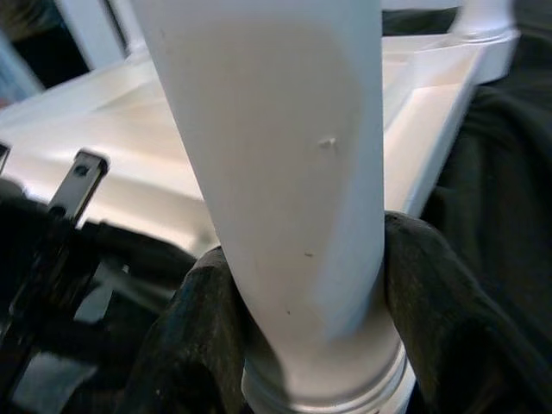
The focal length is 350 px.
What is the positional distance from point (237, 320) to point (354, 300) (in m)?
0.03

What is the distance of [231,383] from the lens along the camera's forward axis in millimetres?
69

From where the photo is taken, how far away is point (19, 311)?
4.42 inches

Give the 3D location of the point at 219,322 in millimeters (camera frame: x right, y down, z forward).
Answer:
(-10, 22, 65)

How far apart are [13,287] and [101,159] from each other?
60 mm

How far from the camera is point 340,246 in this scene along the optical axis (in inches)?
2.44

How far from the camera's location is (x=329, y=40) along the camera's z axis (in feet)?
0.17

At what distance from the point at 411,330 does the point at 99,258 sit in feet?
0.40

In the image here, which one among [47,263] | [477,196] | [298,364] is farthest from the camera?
[477,196]

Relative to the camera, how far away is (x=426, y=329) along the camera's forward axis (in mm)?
63

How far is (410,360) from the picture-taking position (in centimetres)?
7.1

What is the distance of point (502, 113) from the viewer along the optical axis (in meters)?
0.29

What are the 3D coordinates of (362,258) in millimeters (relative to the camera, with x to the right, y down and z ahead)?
(16, 11, 65)

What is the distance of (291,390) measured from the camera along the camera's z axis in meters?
0.08

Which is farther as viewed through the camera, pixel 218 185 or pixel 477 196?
pixel 477 196

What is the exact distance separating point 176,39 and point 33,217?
101 mm

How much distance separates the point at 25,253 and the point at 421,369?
0.12 m

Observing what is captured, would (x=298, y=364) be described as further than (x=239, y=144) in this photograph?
Yes

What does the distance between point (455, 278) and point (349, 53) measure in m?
0.04

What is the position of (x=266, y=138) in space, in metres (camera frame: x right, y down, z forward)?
(-0.001, -0.010, 0.055)

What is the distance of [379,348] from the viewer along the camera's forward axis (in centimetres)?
7.9

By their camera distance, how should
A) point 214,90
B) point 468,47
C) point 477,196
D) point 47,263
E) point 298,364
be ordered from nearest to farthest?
point 214,90
point 298,364
point 47,263
point 477,196
point 468,47

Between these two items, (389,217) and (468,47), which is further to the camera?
(468,47)
